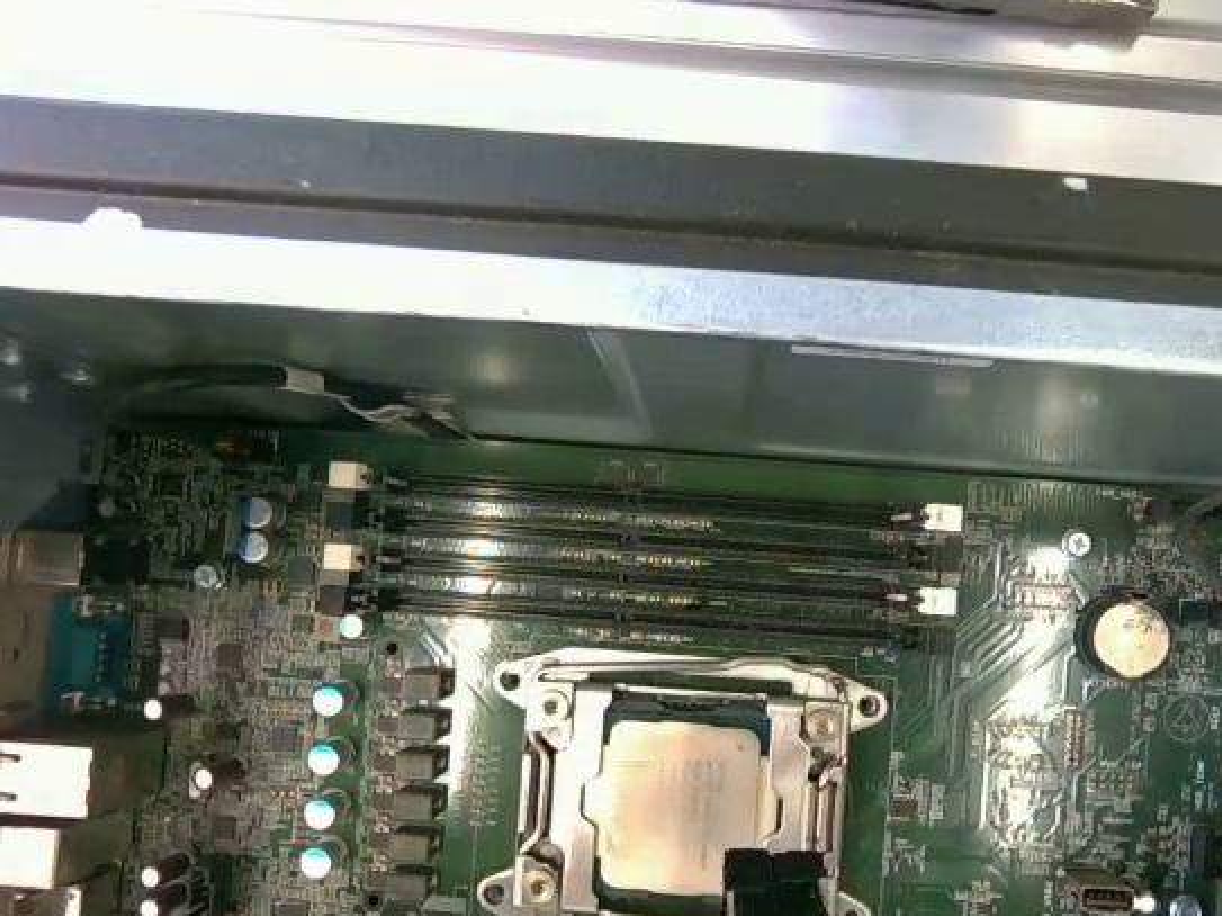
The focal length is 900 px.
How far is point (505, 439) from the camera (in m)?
0.23
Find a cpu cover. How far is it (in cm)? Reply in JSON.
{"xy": [541, 786], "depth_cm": 22.9}
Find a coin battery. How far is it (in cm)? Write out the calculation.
Location: (1121, 635)
Edges: (1077, 623), (1171, 647)
Size in the image = √((1171 − 1077)² + (647 − 623)²) = 97 px
Physical size ≈ 2.4 cm
Depth = focal length × physical size ÷ size in the image = 900 × 2.4 ÷ 97 = 22.3 cm
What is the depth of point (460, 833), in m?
0.23
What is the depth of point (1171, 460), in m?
0.20
